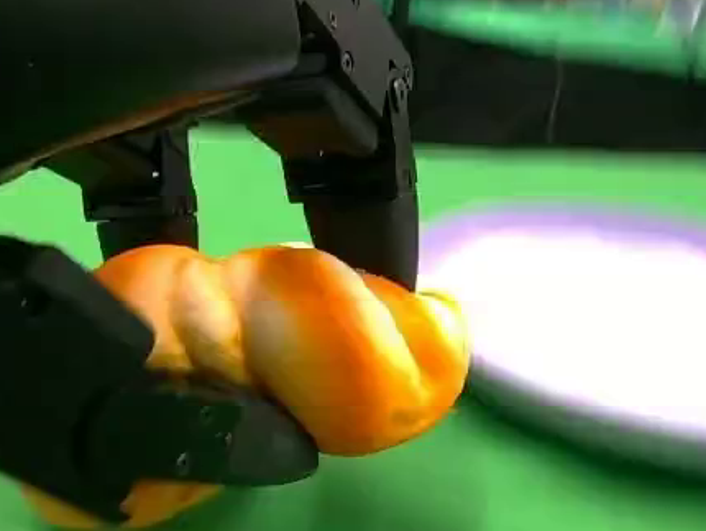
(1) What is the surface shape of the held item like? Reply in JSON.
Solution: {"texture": "twisted, rounded lobes with grooves"}
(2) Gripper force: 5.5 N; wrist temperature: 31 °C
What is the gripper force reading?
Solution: The gripper force reading is 5.5 N.
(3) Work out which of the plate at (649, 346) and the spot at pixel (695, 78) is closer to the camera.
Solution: the plate at (649, 346)
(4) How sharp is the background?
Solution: Blurry and out of focus
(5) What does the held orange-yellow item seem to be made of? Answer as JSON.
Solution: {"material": "bread or bread-like foam"}
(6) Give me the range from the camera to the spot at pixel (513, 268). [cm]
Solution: 31.0 centimetres
